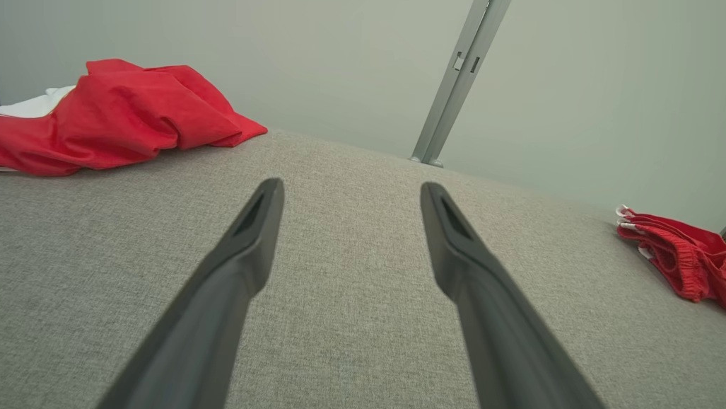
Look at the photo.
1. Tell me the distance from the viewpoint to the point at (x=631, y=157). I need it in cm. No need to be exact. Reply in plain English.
Maybe 85 cm.
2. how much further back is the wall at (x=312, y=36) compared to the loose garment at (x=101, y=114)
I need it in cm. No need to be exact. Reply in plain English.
35 cm.
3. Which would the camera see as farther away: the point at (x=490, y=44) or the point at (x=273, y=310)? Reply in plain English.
The point at (x=490, y=44) is the farther one.
